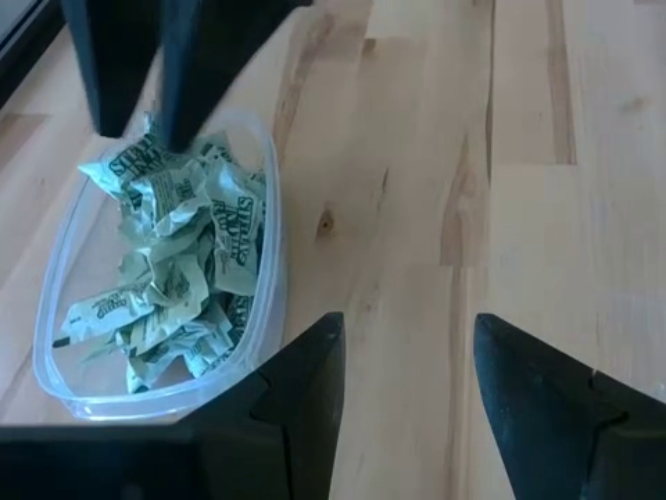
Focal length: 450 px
Estimate how far the spot at pixel <236, 221> lies from the spot at pixel <39, 129> in the physical scene. [millimetres] Roughly is fine. Leave out the unit. -> 225
Estimate how far the spot at pixel <9, 40> lies from the spot at pixel <314, 338> in the physical scene. [millimetres] Roughly is fine. Leave out the unit. -> 419
Estimate how far the spot at pixel <638, 124> lies from the spot at pixel <272, 364> in the physical scene. [millimetres] Roughly is fine. Leave out the unit. -> 245
